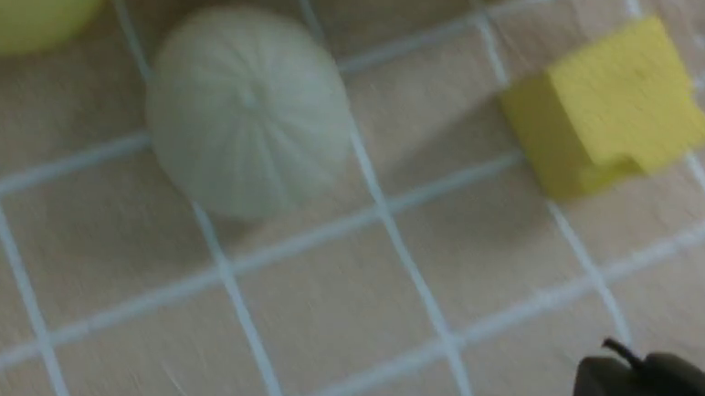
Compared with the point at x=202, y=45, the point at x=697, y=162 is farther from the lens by 5.9 cm.
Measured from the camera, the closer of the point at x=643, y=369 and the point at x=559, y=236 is the point at x=643, y=369.
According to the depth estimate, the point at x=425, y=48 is 23.4 cm from the camera.
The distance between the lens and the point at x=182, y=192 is 21.5 cm.
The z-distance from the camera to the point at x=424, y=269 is 22.8 cm.
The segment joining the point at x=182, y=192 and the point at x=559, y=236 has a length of 10.7 cm.
